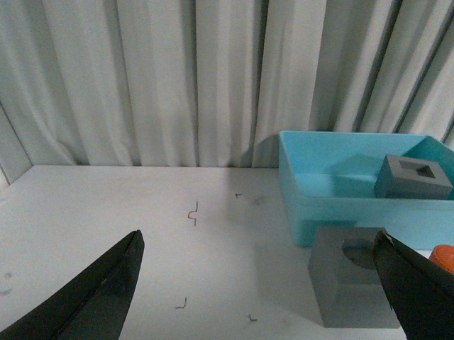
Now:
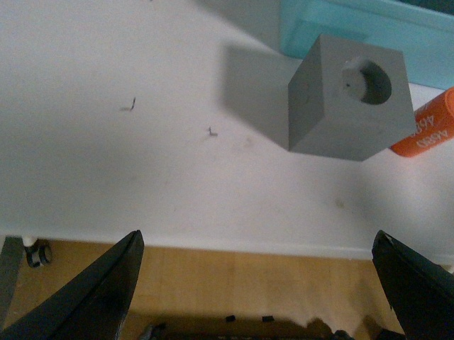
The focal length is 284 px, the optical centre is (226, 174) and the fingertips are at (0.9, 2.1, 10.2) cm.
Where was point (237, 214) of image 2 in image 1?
out of view
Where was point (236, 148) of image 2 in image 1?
[276, 330]
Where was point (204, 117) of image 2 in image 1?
[244, 306]
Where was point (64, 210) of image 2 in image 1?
out of view
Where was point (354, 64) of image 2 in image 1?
[351, 242]
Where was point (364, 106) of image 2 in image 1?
[369, 272]
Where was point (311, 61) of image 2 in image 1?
[318, 247]
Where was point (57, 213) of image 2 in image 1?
out of view
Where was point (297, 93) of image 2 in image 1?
[316, 273]
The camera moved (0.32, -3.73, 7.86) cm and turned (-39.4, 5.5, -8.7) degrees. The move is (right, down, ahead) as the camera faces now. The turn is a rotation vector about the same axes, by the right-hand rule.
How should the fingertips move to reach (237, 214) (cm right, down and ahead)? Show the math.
Same point in image 1: out of view, so can't triangulate
Depth by eye: about 27.8 cm
Right of the camera = (x - centre x) * depth / focal length = (237 - 226) * 27.8 / 284 = 1.1 cm
Down from the camera = (y - centre y) * depth / focal length = (214 - 174) * 27.8 / 284 = 3.9 cm
From the fingertips = (right, down, depth) - fingertips = (1.1, 3.9, 27.8) - (0.9, 2.1, 10.2) = (0.2, 1.8, 17.6) cm
Between the fingers? no
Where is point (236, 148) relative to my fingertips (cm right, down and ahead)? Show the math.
Same point in image 1: (276, 330)
Lens distortion: small, but there's too little parallax to triangulate reliably
Depth by eye: about 30.2 cm
Right of the camera = (x - centre x) * depth / focal length = (236 - 226) * 30.2 / 284 = 1.1 cm
Down from the camera = (y - centre y) * depth / focal length = (148 - 174) * 30.2 / 284 = -2.8 cm
From the fingertips = (right, down, depth) - fingertips = (1.1, -2.8, 30.2) - (0.9, 2.1, 10.2) = (0.2, -4.9, 20.0) cm
Between the fingers? no
